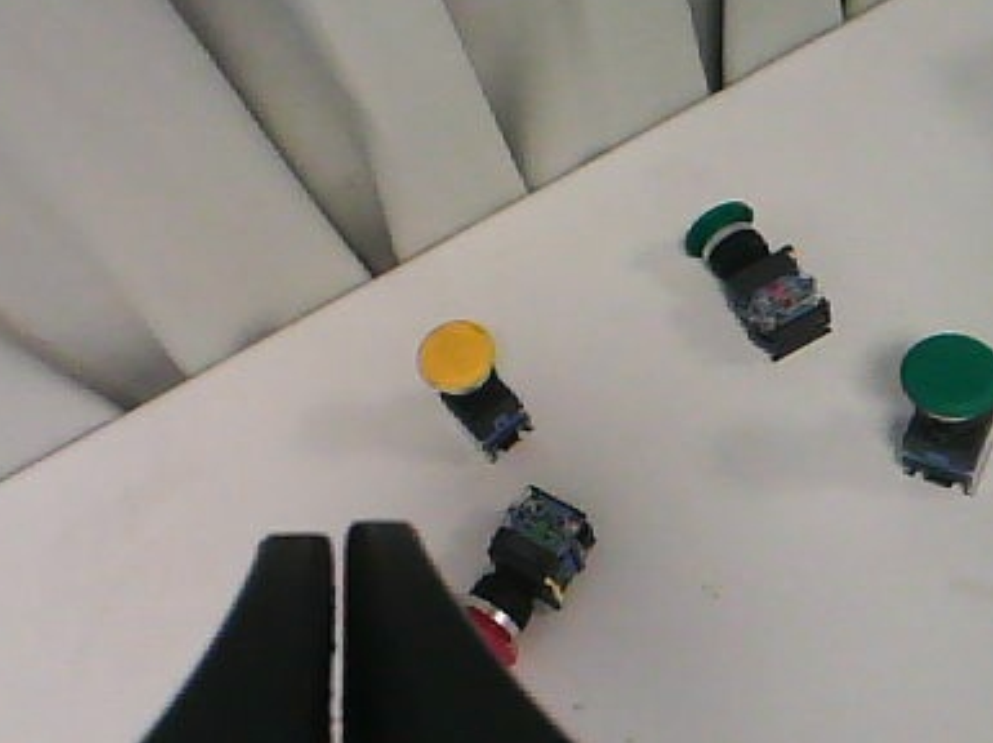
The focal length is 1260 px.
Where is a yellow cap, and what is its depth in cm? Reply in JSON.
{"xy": [455, 357], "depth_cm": 60.5}
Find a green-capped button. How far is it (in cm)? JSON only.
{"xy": [953, 375], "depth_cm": 51.5}
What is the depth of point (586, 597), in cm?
59.7
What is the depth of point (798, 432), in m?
0.60
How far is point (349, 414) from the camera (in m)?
0.71
